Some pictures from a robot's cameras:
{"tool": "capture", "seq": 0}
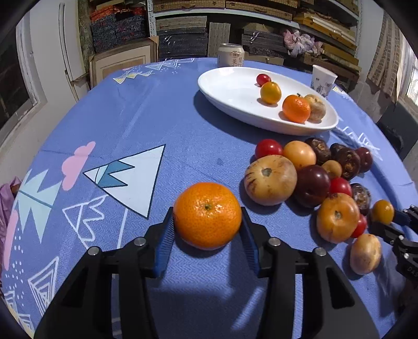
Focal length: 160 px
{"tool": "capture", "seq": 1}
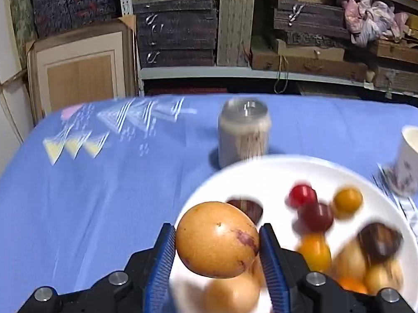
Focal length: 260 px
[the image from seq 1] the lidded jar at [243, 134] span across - 6.1 centimetres.
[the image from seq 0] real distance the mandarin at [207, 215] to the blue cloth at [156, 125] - 16.9 centimetres.
